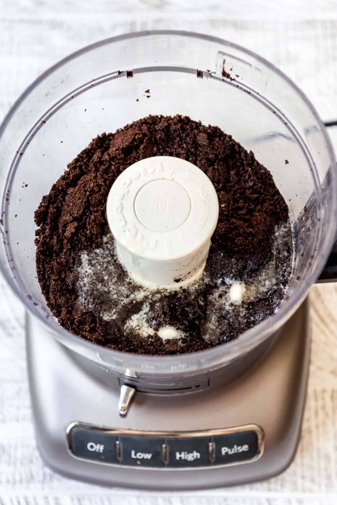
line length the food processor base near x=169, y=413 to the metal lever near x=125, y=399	4cm
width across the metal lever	1cm
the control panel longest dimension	14cm
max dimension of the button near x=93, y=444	3cm
